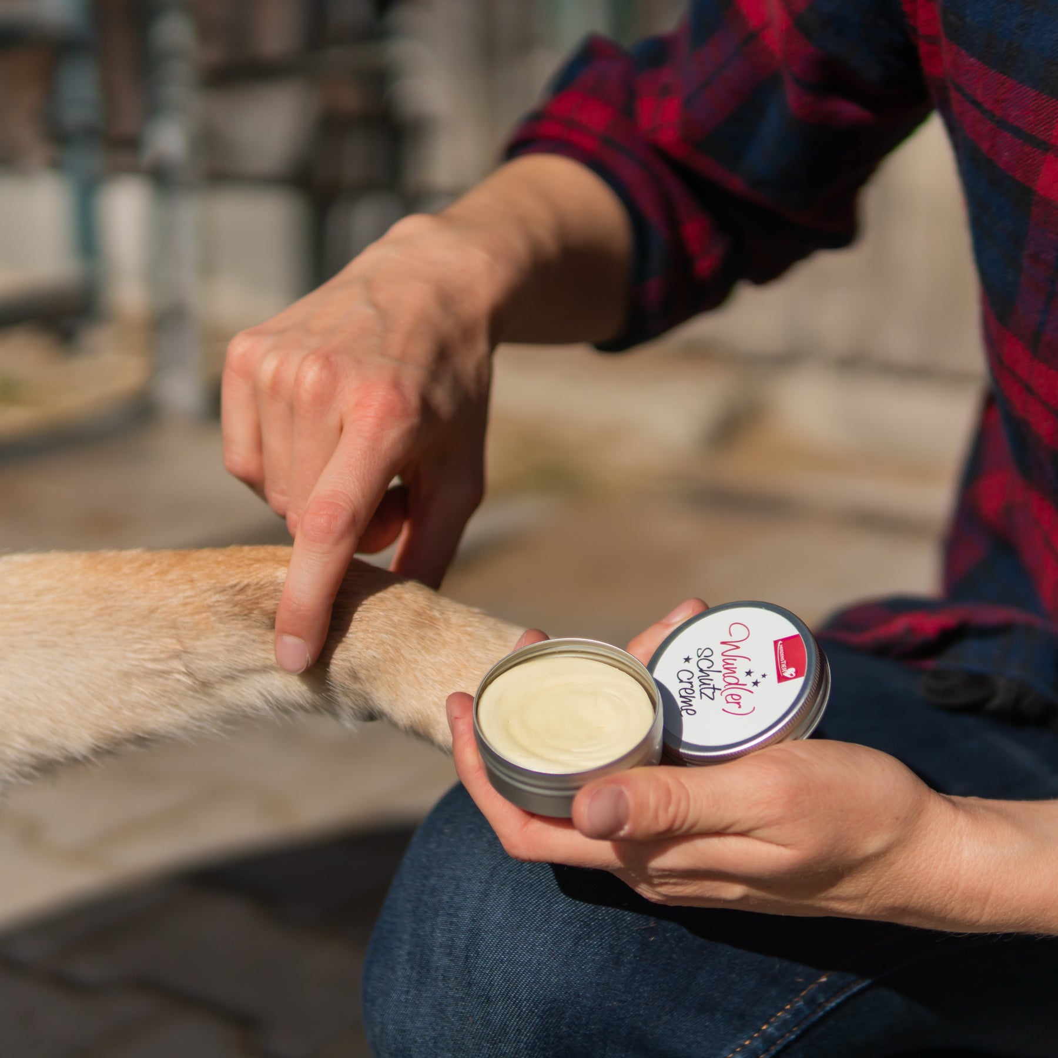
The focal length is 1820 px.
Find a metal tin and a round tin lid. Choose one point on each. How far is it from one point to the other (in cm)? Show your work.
Metal tin: at (565, 783), depth: about 60.6 cm
Round tin lid: at (739, 682), depth: about 66.7 cm
Offset across the image: about 7.1 cm
Depth offset = 66.7 - 60.6 = 6.1 cm
Straight-line distance = sqrt(offset across the image^2 + depth offset^2) = sqrt(7.1^2 + 6.1^2) = 9.4 cm
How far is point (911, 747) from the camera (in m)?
0.821
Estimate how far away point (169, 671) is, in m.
0.764
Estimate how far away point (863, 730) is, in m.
0.827
